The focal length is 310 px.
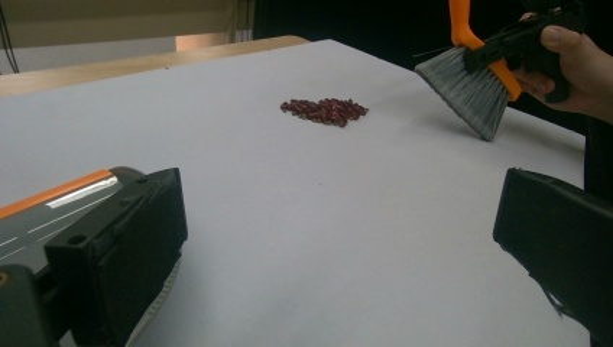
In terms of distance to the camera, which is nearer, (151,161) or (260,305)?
(260,305)

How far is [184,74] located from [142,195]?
0.392 m

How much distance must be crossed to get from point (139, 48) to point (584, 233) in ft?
5.916

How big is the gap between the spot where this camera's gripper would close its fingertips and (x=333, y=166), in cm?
19.5

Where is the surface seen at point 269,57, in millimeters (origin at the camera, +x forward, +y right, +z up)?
(541, -64, 201)

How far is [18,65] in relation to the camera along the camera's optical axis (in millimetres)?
1206

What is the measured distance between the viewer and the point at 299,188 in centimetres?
27.1

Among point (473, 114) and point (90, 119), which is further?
point (473, 114)

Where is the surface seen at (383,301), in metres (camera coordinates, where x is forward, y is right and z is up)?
(0.197, 0.049, -0.080)

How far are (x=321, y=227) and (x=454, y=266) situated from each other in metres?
0.101

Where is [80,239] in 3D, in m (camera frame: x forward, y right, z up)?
(0.058, -0.042, -0.012)

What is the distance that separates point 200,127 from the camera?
0.319m

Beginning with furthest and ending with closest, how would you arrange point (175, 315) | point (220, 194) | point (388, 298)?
point (220, 194), point (388, 298), point (175, 315)

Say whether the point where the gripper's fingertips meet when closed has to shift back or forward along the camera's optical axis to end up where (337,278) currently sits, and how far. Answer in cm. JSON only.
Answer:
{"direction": "forward", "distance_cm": 9.3}

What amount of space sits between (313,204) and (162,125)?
0.573 ft

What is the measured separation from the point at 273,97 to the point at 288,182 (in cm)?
17.4

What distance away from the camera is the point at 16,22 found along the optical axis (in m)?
1.132

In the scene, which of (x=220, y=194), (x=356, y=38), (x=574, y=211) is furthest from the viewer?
(x=356, y=38)

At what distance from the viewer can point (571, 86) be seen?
38.1 cm

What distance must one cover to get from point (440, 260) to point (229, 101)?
0.284 meters

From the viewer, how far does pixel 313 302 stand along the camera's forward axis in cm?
18.8

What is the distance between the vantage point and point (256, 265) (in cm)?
20.2

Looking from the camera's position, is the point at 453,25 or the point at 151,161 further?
the point at 453,25

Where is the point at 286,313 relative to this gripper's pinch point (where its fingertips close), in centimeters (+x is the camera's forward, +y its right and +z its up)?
(6.8, -2.1, -7.8)

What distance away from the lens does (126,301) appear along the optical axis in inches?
2.51

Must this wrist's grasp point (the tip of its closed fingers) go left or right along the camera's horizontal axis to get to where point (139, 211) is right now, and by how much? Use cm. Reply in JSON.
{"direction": "left", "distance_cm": 4.7}

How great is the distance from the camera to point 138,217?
6.8cm
